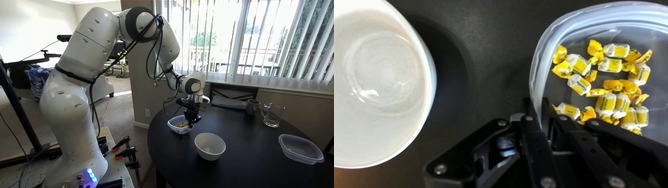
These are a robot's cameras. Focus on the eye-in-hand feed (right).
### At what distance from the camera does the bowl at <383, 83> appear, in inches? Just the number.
9.1

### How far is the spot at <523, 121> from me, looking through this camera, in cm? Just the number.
12.6

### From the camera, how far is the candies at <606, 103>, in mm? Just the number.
205

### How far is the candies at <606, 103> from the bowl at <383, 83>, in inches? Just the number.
10.1

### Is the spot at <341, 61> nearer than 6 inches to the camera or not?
no

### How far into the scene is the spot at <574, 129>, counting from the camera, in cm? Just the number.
11.8

